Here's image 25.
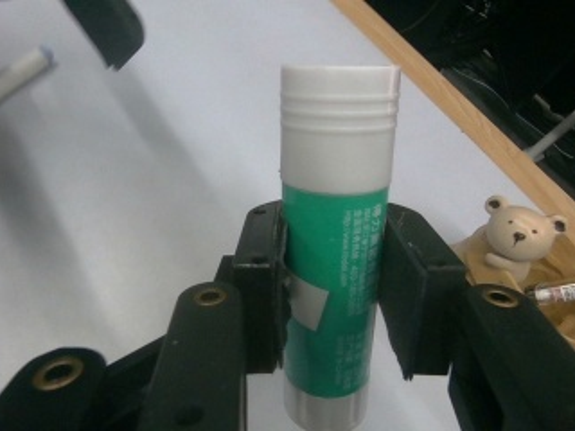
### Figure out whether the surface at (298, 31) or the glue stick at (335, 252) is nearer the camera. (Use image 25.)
The glue stick at (335, 252), it seems.

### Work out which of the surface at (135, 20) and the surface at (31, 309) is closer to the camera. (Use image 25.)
The nearer one is the surface at (135, 20).

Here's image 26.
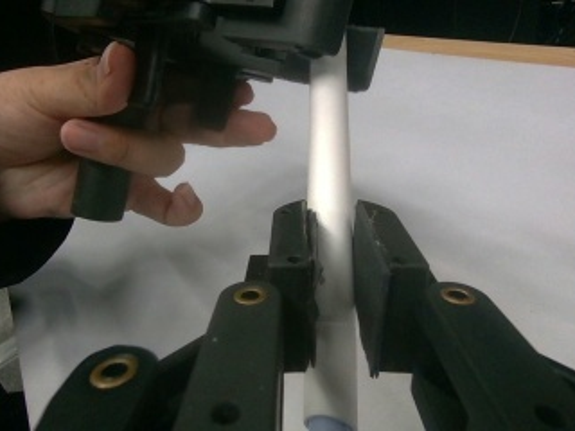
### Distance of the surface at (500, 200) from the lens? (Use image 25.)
It's roughly 18.7 cm from the lens.

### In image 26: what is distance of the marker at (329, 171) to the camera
About 9.4 cm from the camera.

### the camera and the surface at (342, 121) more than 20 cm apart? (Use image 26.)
Nope

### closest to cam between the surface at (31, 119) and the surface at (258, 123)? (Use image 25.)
Closer: the surface at (31, 119)

